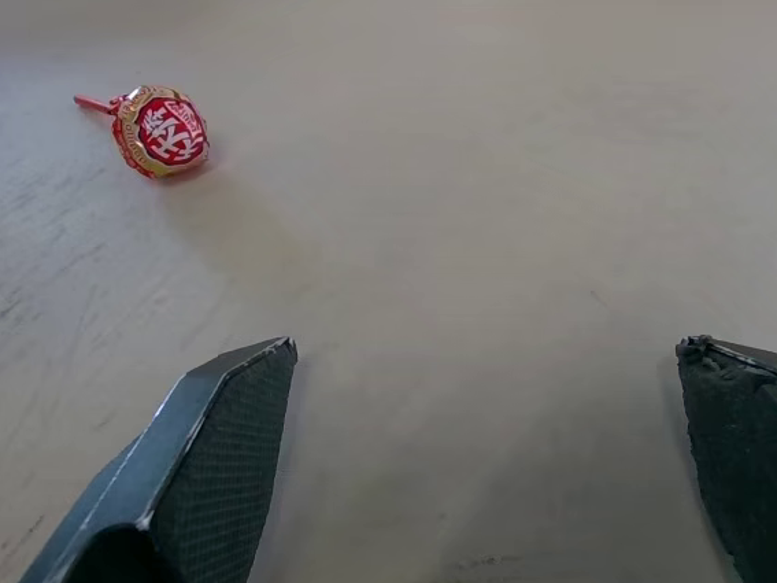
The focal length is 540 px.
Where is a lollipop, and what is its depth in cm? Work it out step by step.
Location: (162, 129)
Edge pixels: (118, 147), (180, 94)
Span in pixels = sqrt((180 - 118)**2 + (147 - 94)**2) = 82 px
Actual span ~ 2.4 cm
Distance = focal length * actual span / span in pixels = 540 * 2.4 / 82 = 15.8 cm
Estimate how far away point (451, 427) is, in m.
0.10
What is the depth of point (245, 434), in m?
0.08
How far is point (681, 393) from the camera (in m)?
0.10
